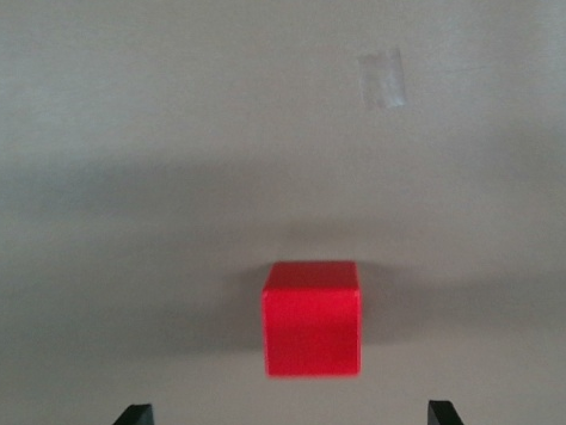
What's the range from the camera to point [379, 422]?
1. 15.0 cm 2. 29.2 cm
2.
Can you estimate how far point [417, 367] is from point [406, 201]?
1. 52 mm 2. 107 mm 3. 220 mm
2.
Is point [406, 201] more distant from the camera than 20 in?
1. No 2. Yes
1.
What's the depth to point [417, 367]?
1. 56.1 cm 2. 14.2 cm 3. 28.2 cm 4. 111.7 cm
3.
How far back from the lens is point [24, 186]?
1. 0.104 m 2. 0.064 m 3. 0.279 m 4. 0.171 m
3.
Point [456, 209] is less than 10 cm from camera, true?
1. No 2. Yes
1.
